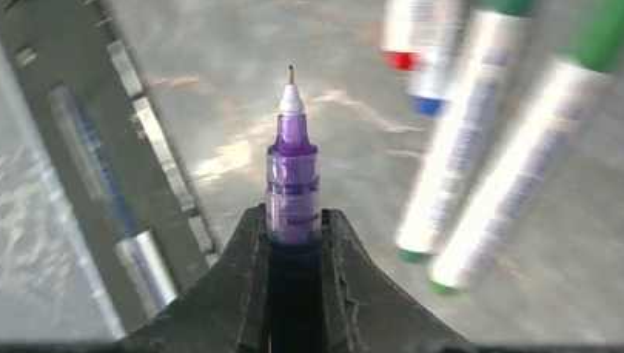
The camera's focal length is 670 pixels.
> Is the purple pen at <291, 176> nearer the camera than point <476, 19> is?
yes
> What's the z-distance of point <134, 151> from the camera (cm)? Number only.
35.0
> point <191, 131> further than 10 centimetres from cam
yes
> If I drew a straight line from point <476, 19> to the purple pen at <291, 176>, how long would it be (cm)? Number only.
10.9
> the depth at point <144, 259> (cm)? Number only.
36.9
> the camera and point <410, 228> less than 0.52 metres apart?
yes
